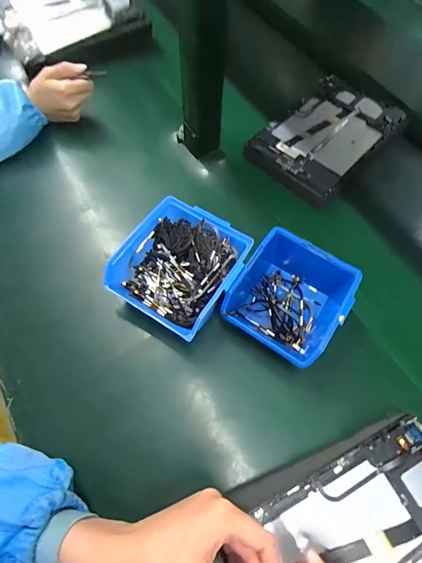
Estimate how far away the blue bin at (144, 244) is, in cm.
40.2
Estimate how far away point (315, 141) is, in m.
0.53
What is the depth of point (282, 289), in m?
0.36
